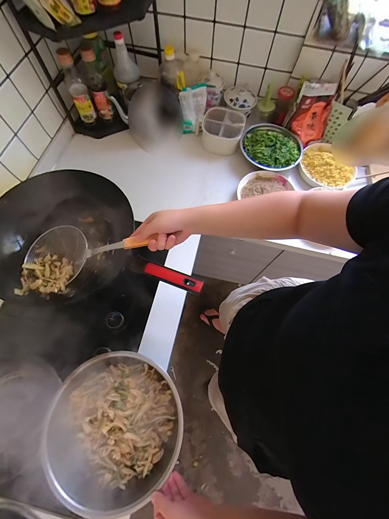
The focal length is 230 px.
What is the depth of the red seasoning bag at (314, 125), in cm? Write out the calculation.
Edges: (291, 131), (332, 100)
Real size: about 17.4 cm
Size in the image = sqrt((332 - 291)^2 + (131 - 100)^2) = 51 px
Depth = focal length * real size / size in the image = 230 * 17.4 / 51 = 78.5 cm
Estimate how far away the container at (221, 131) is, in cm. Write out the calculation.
Edges: (223, 107), (223, 155)
Real size: about 17.5 cm
Size in the image = 155 - 107 = 48 px
Depth = focal length * real size / size in the image = 230 * 17.5 / 48 = 83.9 cm
